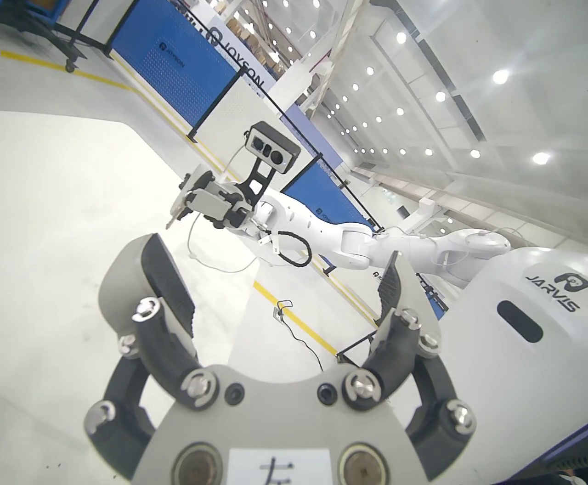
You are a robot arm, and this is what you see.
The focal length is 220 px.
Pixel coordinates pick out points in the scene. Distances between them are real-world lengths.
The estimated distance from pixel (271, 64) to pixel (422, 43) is 3.44 m.
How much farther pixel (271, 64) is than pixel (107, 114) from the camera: 3.63 m.
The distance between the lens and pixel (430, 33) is 3.32 m.
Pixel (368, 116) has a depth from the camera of 5.94 m.
